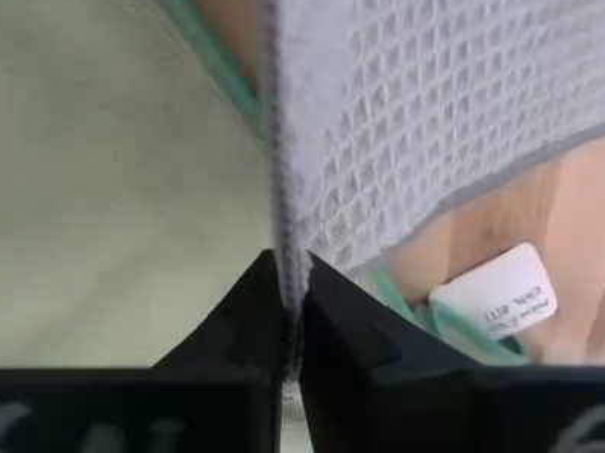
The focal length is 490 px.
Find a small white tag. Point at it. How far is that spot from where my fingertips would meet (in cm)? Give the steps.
Where the fingertips would meet: at (282, 271), depth ≈ 11.0 cm
Small white tag: at (502, 294), depth ≈ 20.8 cm
Forward = object depth − fingertip depth = 20.8 − 11.0 = 9.8 cm
Right of the fingertips ≈ 10.3 cm
Down from the fingertips ≈ 2.8 cm
Straight-line distance = √(forward² + right² + down²) = √(9.8² + 10.3² + 2.8²) = 14.5 cm
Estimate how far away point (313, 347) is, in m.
0.081
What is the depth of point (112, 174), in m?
0.134
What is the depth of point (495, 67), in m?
0.154
